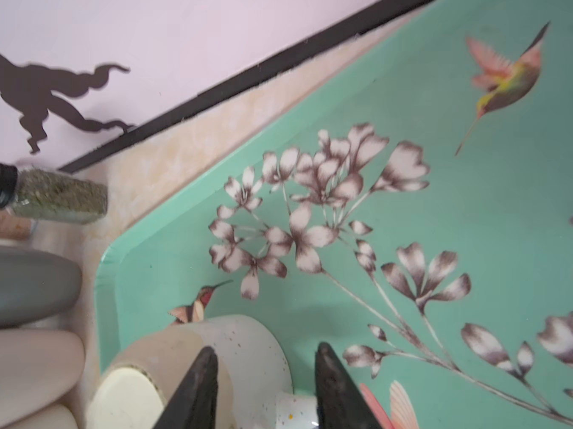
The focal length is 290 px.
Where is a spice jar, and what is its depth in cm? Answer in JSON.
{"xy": [44, 195], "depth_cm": 29.3}
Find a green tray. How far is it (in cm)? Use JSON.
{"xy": [565, 168], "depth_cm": 14.7}
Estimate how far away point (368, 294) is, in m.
0.18
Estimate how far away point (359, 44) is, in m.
0.23
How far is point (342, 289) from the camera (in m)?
0.19
